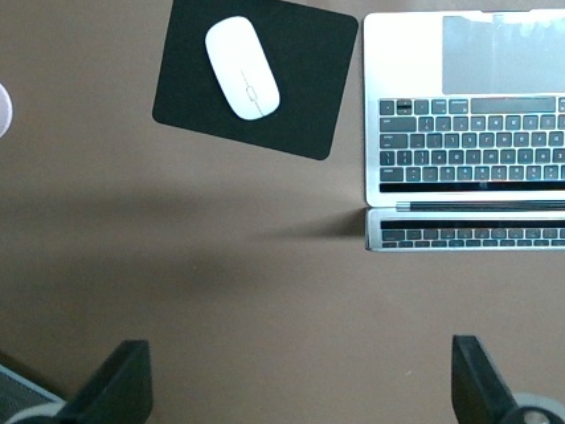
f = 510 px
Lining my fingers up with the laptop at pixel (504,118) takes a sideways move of 19 cm right.
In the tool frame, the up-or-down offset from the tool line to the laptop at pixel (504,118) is 7 cm up.
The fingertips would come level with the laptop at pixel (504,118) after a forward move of 40 cm.
